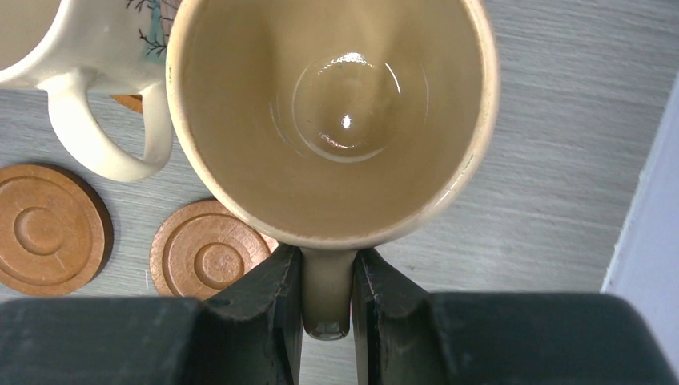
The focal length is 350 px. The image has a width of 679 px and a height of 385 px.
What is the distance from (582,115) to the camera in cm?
26.3

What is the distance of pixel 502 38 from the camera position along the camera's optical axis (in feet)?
0.83

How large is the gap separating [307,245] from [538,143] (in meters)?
0.24

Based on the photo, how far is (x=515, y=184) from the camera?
273 millimetres

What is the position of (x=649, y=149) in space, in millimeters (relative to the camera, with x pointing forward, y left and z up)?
(268, -246, 37)

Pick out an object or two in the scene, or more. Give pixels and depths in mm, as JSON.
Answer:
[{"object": "beige ceramic mug", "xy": [332, 119], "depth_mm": 150}]

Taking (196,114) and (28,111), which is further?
(28,111)

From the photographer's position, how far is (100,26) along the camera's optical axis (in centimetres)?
13.3

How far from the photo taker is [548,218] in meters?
0.28

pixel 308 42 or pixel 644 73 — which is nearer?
pixel 308 42

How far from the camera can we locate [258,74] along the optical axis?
12.2cm

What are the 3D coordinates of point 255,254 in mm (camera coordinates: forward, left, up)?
(278, 64, -46)

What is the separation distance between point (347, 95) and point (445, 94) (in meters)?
0.05

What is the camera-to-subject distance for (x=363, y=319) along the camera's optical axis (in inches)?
3.68

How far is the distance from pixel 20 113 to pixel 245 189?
27.7 centimetres

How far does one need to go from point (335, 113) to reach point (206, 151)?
0.219 feet

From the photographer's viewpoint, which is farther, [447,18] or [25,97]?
[25,97]

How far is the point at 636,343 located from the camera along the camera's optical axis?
3.1 cm
